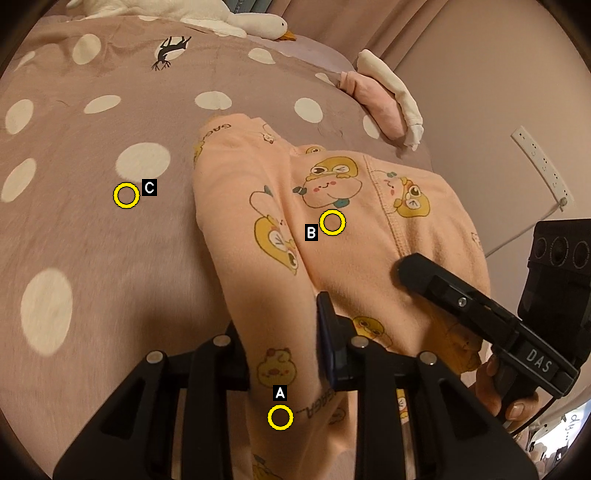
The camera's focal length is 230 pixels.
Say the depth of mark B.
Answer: 12.8 cm
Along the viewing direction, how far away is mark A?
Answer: 6.4 cm
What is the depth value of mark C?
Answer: 17.0 cm
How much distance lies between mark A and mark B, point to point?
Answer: 10.2 cm
